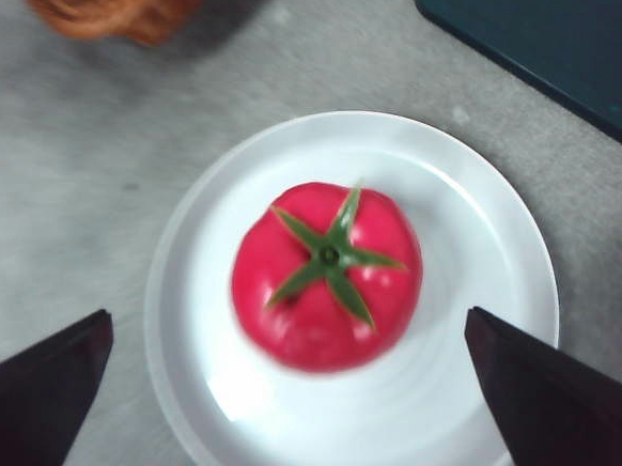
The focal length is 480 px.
**To center the plate at (409, 407) on the gripper's axis, what sideways and vertical motion is required? No need to be exact. Don't use digits.**
Right: two inches, down: three inches

**Tell me if the tomato at (328, 267) is further right than the fingers. (yes/no)**
Yes

**how far forward along the gripper's pointing direction is the tomato at (328, 267) relative to the finger tips
No need to be exact. Don't use digits.**
Two inches

